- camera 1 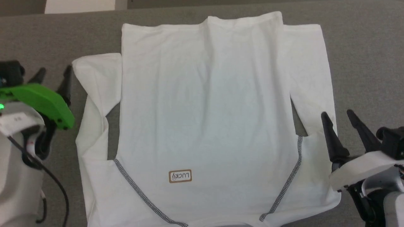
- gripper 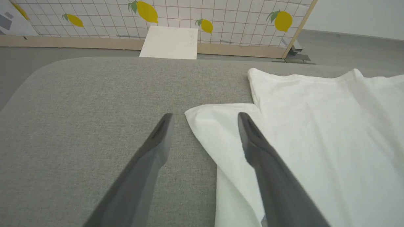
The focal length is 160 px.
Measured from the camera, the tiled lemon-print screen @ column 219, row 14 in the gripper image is 67 centimetres away.
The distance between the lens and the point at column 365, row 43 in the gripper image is 99 centimetres.
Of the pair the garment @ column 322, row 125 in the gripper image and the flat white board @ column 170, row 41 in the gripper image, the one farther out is the flat white board.
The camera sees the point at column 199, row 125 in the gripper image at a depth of 22 centimetres.
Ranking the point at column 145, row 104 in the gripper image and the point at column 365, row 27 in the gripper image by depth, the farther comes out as the point at column 365, row 27 in the gripper image.
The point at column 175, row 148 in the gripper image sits 20 centimetres from the camera.
